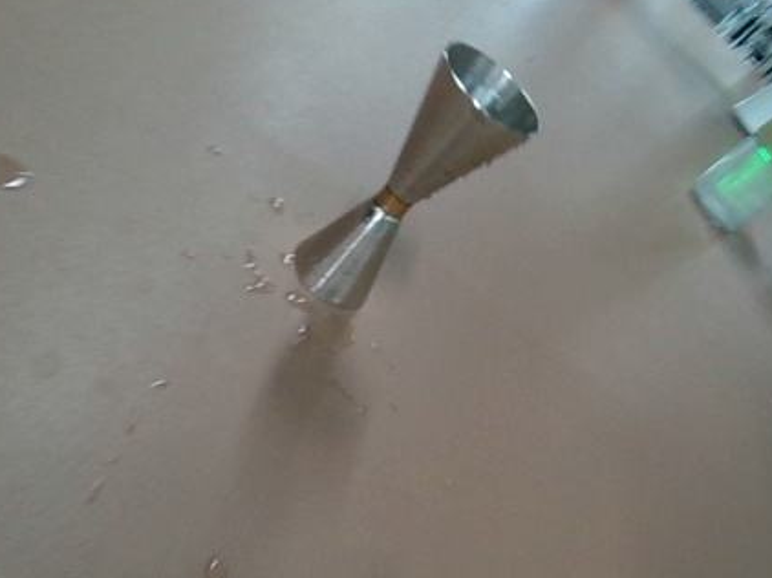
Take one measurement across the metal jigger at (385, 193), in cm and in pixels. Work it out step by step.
Physical span ≈ 12.7 cm
Opposite edges: (300, 279), (507, 72)
Span in pixels = √((507 - 300)² + (279 - 72)²) = 293 px
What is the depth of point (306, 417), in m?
0.29
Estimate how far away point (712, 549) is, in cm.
41.7
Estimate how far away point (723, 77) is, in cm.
134.9
